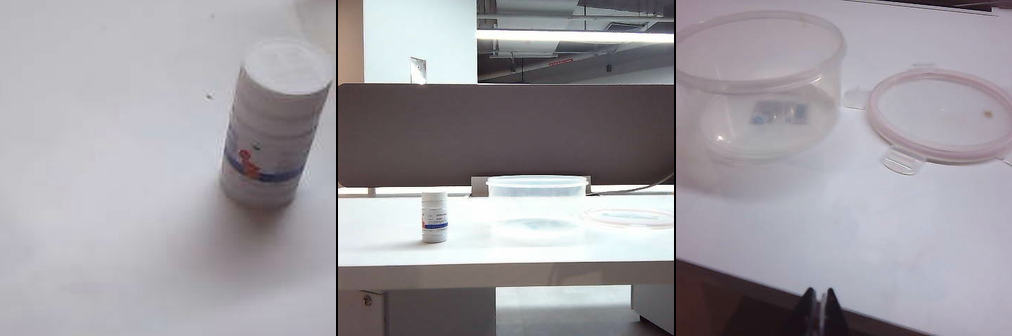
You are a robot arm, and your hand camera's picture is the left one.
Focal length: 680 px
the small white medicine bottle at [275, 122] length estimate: 0.070 meters
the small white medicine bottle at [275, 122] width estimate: 0.032 meters
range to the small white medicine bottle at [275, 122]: 0.240 meters
